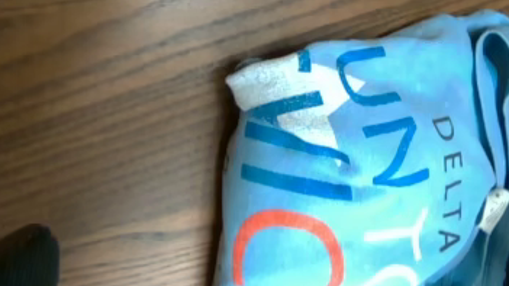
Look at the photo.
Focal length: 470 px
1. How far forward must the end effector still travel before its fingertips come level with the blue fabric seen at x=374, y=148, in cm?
about 11.5 cm
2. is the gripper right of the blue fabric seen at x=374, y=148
no
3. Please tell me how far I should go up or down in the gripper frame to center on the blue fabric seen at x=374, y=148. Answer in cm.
down by 5.2 cm
